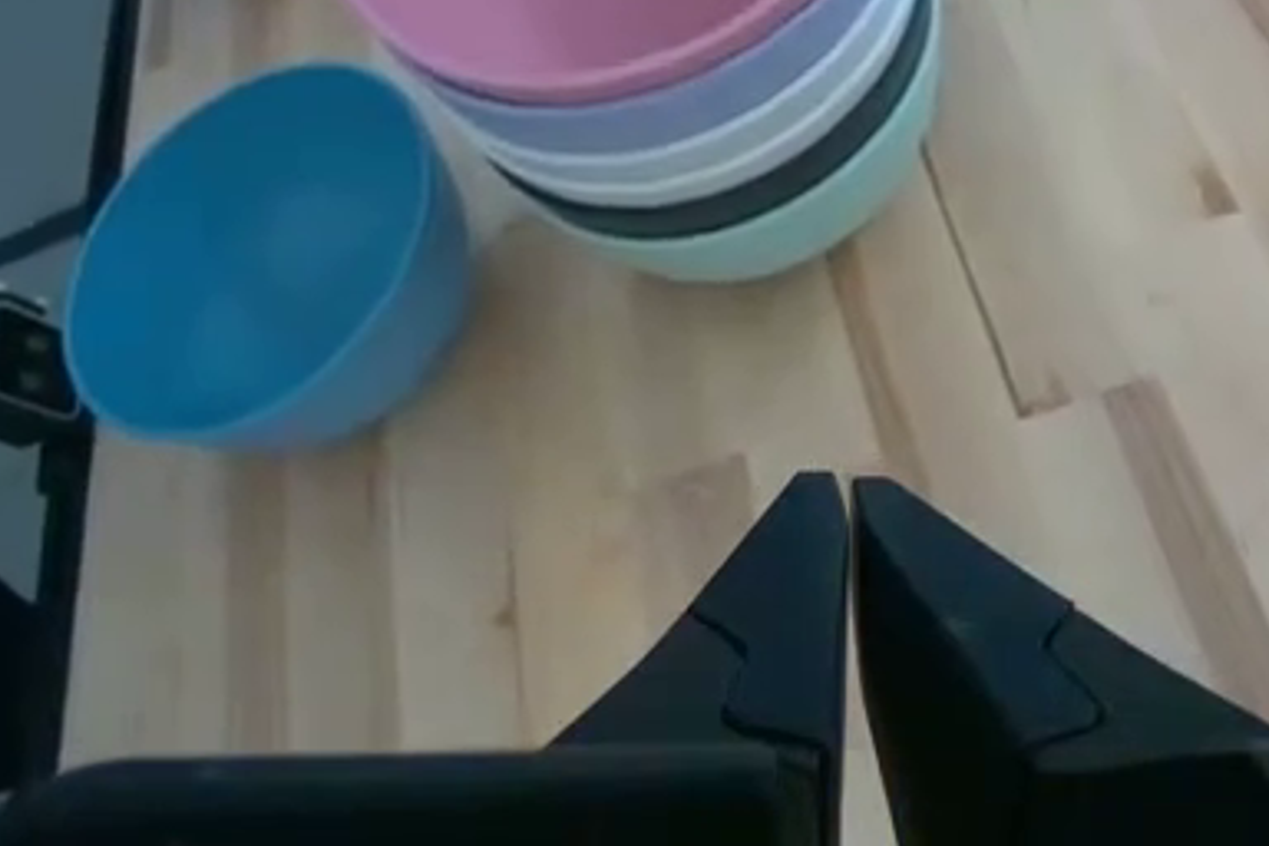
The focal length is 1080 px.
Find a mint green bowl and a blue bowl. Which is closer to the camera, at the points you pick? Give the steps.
Mint green bowl: pixel (748, 252), depth ≈ 31.8 cm
Blue bowl: pixel (269, 295), depth ≈ 42.8 cm
Comparison: 31.8 < 42.8
Closer to the camera: mint green bowl
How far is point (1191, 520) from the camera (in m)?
0.303
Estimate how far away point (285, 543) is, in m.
0.393
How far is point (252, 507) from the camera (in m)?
0.403
